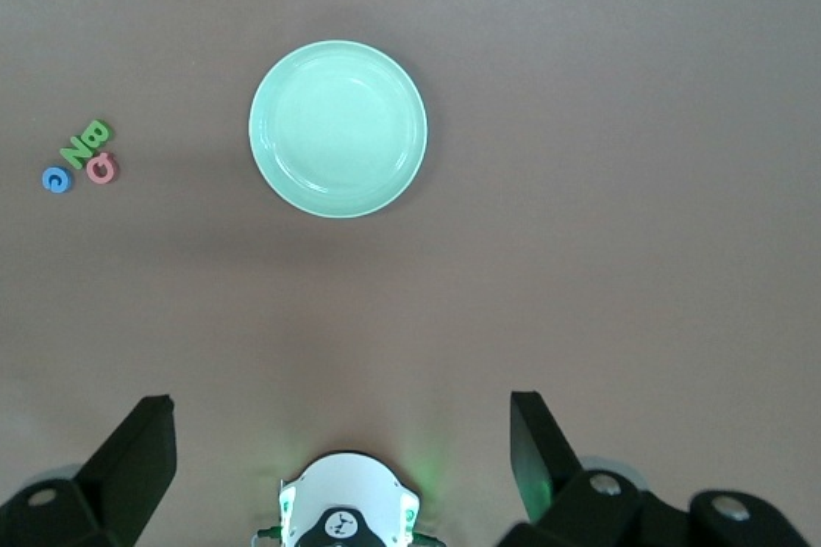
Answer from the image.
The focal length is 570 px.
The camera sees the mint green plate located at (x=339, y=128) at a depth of 65 centimetres.
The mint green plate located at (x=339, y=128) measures 20 centimetres across.
